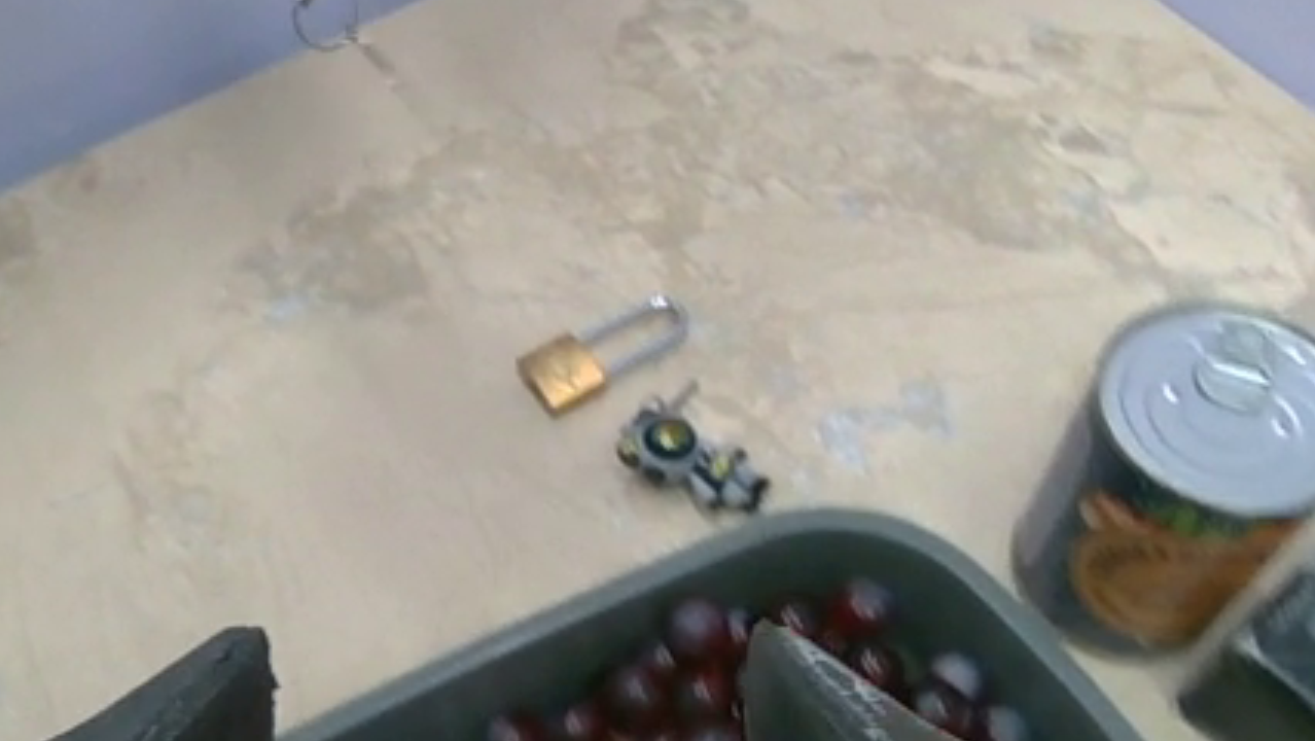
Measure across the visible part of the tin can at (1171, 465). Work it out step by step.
Real size ≈ 7.0 cm
Edge pixels: (1090, 389), (1267, 556)
Size in the image = √((1267 - 1090)² + (556 - 389)²) = 243 px
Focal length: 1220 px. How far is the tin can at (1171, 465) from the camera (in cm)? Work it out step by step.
Distance from the camera = focal length × real size / size in the image = 1220 × 7.0 / 243 = 35.1 cm
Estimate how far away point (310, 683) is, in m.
0.454
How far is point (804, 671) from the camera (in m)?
0.123
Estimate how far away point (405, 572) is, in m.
0.473
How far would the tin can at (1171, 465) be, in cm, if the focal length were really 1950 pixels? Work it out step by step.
Distance from the camera = focal length × real size / size in the image = 1950 × 7.0 / 243 = 56.2 cm
